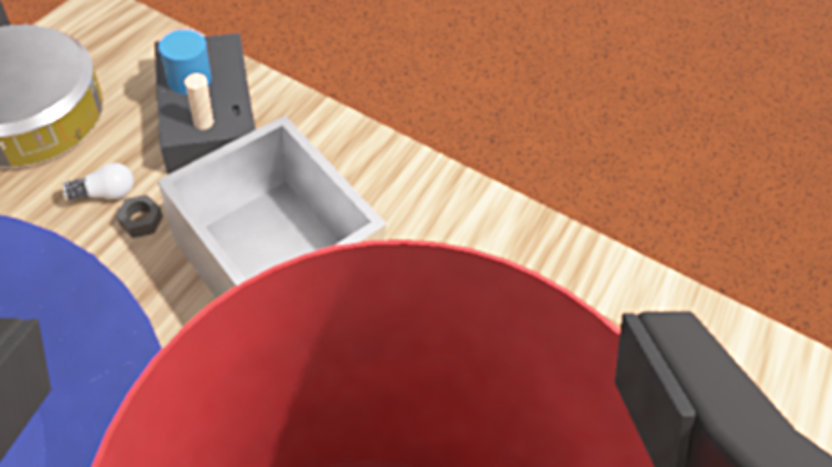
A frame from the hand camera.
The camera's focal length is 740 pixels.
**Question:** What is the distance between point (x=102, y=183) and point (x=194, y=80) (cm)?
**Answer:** 7.3

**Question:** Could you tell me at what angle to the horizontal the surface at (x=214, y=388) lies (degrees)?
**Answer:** 89

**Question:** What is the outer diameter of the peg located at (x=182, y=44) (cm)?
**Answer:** 2.4

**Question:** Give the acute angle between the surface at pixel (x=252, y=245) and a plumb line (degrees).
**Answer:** 90

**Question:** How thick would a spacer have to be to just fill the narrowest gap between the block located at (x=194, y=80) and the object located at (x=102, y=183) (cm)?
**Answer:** 1.8

